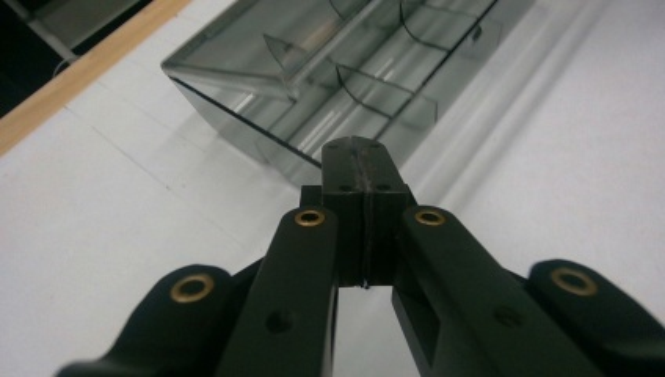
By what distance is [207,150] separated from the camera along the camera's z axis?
20.6cm

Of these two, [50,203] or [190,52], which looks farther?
[50,203]

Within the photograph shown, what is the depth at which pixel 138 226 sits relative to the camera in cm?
18.8

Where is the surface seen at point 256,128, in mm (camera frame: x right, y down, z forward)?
(-32, -25, 141)

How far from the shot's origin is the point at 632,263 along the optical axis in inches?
4.86

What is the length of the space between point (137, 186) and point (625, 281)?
0.790 feet

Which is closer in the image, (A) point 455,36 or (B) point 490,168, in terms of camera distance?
(B) point 490,168

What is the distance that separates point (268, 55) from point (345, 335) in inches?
6.61

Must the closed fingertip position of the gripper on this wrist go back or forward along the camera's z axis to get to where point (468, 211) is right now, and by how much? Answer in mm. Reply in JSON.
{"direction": "forward", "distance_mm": 40}

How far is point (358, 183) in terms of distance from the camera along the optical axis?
0.090 meters

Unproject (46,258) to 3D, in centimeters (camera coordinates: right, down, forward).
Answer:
(-16.3, 3.9, 19.2)

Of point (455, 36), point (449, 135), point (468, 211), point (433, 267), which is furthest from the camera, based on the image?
point (455, 36)

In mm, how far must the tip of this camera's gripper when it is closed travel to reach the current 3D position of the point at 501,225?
76

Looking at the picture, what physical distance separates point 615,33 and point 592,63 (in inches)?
1.00

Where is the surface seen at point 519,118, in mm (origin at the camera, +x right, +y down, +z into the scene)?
(91, -34, 166)

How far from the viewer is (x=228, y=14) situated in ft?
0.610

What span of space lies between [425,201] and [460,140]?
0.038 m

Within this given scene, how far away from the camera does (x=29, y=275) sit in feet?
0.618

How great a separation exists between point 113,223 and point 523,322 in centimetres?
21.0

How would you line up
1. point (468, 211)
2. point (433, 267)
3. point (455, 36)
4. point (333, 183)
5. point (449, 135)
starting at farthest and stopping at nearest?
point (455, 36) → point (449, 135) → point (468, 211) → point (333, 183) → point (433, 267)

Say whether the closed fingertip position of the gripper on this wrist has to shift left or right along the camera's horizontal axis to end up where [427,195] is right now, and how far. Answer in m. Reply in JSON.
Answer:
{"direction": "right", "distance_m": 0.039}

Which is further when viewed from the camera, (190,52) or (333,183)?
(190,52)

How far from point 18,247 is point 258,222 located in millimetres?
154

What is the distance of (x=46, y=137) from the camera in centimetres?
25.4

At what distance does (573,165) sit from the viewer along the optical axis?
0.147 m

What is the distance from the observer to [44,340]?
0.165 meters

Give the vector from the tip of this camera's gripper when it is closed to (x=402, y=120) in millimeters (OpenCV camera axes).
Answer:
(22, -22, 22)
